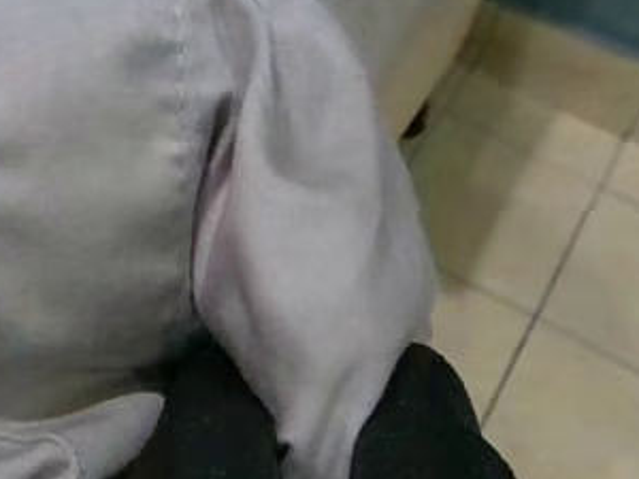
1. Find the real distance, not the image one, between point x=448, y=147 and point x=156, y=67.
approximately 92.1 cm
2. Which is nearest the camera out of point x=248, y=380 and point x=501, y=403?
point x=248, y=380
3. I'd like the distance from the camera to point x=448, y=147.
approximately 98.2 cm
